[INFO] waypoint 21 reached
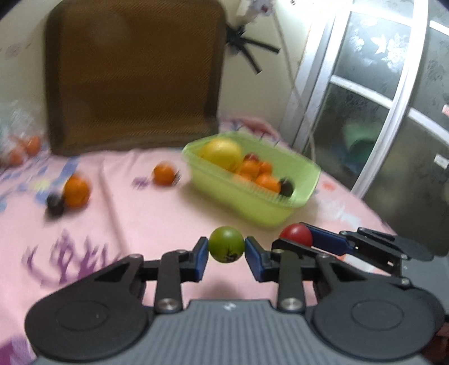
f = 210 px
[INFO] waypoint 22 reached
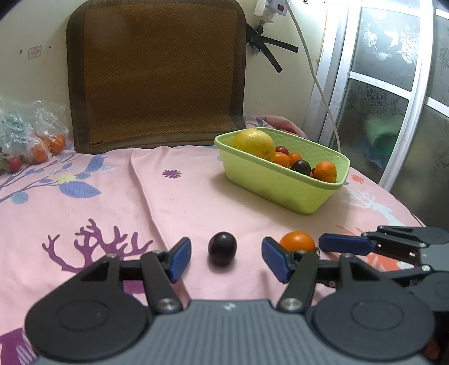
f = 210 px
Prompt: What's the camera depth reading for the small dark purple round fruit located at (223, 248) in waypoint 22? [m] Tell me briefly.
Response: 0.151 m from the camera.

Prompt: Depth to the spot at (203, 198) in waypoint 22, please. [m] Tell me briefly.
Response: About 0.233 m from the camera.

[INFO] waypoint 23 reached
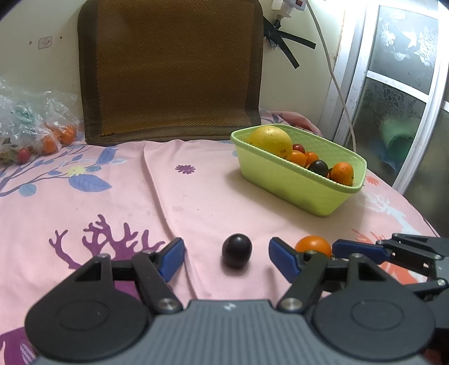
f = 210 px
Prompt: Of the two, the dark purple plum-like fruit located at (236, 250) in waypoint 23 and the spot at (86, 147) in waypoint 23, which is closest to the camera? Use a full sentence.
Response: Pretty sure it's the dark purple plum-like fruit located at (236, 250) in waypoint 23.

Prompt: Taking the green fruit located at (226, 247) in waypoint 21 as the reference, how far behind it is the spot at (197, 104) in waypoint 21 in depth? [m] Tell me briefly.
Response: Roughly 0.292 m farther from the camera.

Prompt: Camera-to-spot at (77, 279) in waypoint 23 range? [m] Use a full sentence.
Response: The camera is 0.063 m from the spot at (77, 279) in waypoint 23.

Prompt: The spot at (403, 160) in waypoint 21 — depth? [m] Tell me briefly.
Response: The depth is 0.365 m.

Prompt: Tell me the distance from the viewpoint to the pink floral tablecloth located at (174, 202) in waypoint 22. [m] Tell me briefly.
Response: 0.219 m or so.

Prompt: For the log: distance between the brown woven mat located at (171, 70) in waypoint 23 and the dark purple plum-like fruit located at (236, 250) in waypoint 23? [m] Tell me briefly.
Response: 0.353 m

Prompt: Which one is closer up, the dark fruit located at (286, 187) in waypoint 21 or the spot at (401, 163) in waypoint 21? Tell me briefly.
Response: The dark fruit located at (286, 187) in waypoint 21 is nearer.

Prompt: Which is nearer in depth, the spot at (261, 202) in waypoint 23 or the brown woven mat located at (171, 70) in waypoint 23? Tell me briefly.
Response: The nearer one is the spot at (261, 202) in waypoint 23.

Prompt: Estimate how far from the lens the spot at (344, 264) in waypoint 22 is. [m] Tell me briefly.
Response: I'd say 0.081 m.

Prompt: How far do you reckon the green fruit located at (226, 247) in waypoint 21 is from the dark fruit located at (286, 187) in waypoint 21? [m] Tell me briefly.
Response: Just about 0.180 m.

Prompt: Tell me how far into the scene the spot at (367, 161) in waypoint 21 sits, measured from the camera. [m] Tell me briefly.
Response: Somewhere near 0.479 m.

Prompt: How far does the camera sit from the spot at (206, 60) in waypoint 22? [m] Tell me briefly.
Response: It's 0.370 m away.

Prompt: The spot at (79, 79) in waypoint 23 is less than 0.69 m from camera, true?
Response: yes

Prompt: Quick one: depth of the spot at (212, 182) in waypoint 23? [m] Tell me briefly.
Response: 0.250 m, roughly.

